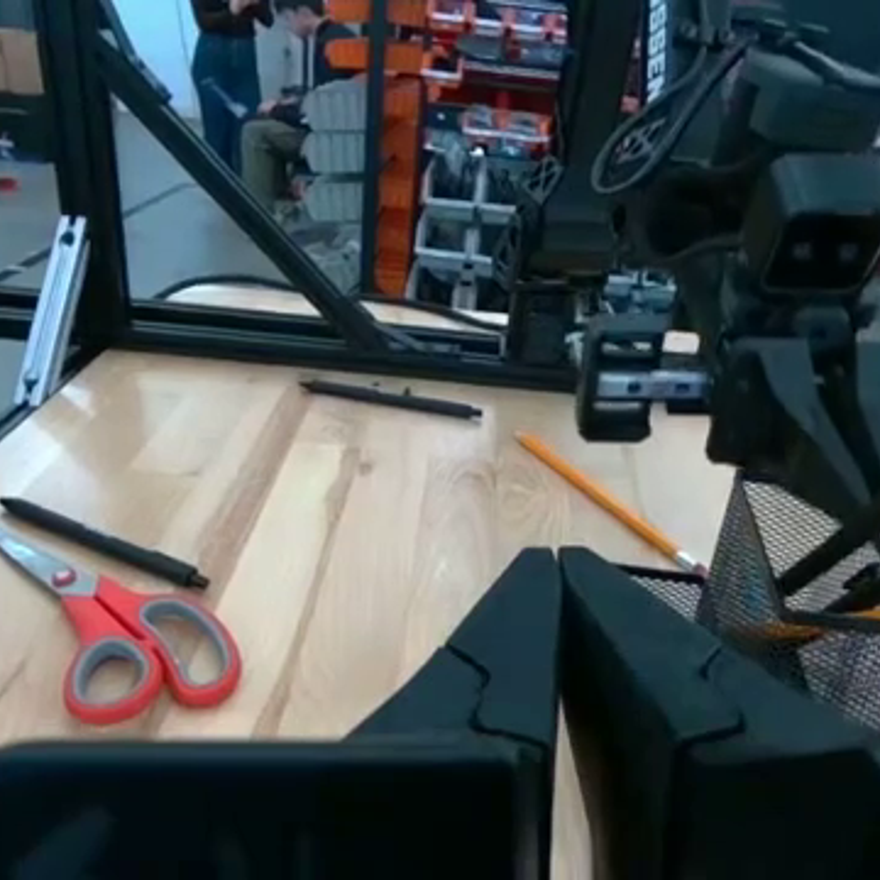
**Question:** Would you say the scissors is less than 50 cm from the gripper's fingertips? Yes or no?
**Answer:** yes

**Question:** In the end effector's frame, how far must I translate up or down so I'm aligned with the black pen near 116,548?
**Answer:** down by 14.2 cm

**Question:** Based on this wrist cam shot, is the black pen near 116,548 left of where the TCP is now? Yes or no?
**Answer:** yes

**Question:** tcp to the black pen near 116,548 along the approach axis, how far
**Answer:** about 27.0 cm

